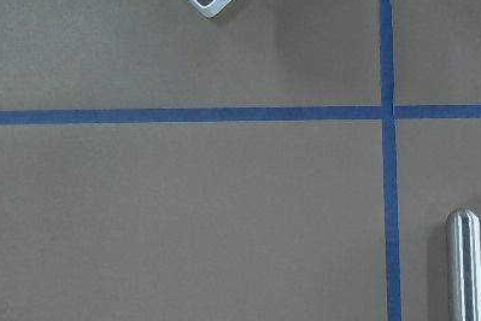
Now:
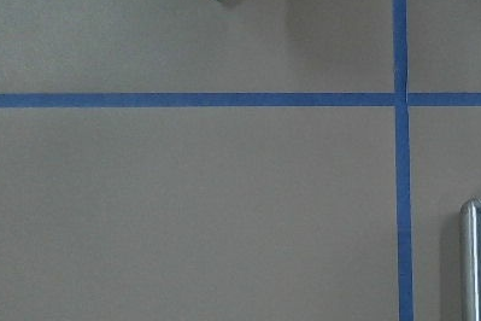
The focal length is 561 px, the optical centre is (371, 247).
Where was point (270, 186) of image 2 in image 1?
[261, 198]
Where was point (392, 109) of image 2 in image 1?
[379, 122]
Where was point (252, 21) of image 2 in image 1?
[242, 38]
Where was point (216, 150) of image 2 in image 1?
[208, 163]
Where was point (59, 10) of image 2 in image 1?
[54, 29]
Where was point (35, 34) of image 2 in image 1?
[31, 53]
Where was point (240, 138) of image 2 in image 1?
[231, 151]
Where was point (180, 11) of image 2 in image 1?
[172, 29]
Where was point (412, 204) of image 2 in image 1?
[400, 214]
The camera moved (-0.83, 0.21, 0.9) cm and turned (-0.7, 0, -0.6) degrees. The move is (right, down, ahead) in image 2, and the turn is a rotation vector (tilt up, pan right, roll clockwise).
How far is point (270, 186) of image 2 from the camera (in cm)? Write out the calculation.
Match in image 1: (261, 198)
Lens distortion: small
Without the rotation = (261, 198) rotated by (0.7, 0, 0.6) degrees = (261, 190)
Parallax in x = 261 - 270 = -9 px, too small to triangulate
Depth ≈ 39.0 cm
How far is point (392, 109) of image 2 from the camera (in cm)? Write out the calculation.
Match in image 1: (379, 122)
Lens distortion: small
Without the rotation = (379, 122) rotated by (0.7, 0, 0.6) degrees = (380, 115)
Parallax in x = 380 - 392 = -12 px
Pixels from centre = 380 - 371 = 9 px
Depth = (focal length * move right - pixels from centre * move ahead) / parallax = (561 * (-0.83) - 9 * 0.9) / (-12) = (-465.63 - 8.1) / (-12) = -473.73 / (-12) = 39.5 cm
